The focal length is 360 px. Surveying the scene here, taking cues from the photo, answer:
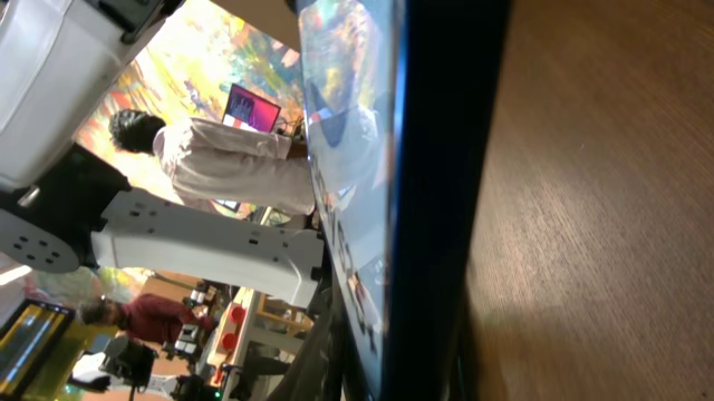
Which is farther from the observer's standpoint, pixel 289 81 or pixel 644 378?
pixel 289 81

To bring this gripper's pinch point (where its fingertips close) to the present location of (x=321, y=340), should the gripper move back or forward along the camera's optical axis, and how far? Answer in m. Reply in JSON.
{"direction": "back", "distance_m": 0.019}

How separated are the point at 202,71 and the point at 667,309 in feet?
9.359

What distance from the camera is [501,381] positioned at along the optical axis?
324 millimetres

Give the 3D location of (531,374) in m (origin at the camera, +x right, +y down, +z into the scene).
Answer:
(0.148, 0.147, 0.300)

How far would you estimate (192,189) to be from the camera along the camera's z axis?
1.375 m

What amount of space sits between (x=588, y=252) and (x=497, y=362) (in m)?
0.130

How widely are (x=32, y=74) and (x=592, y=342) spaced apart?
1.344ft

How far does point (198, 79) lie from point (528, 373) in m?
2.843

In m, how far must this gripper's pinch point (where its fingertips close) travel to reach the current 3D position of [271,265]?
0.242

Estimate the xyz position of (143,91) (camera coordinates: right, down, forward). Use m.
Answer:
(-1.592, -0.815, 2.721)

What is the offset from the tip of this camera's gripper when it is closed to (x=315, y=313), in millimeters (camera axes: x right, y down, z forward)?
(-37, 75, 254)

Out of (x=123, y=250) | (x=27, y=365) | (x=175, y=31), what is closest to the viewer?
(x=123, y=250)

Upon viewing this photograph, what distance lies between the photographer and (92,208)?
0.298m

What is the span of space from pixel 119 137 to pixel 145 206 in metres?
1.346

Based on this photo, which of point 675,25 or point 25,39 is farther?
point 675,25

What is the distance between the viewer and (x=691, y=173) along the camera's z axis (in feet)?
0.834

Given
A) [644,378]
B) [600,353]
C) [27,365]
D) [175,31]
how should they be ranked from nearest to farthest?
[644,378] → [600,353] → [175,31] → [27,365]

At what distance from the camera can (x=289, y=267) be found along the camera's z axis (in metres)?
0.326

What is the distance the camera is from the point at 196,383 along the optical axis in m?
1.210

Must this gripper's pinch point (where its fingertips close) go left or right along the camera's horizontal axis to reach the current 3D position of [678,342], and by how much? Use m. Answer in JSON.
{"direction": "right", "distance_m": 0.202}

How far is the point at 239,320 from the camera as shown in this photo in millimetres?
1469

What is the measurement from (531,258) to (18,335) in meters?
5.715

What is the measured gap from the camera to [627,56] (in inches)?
13.46

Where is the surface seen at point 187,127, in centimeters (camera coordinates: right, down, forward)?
(-59.5, -25.8, 129.6)

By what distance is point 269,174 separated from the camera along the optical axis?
139.9cm

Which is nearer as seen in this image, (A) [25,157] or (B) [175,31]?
(A) [25,157]
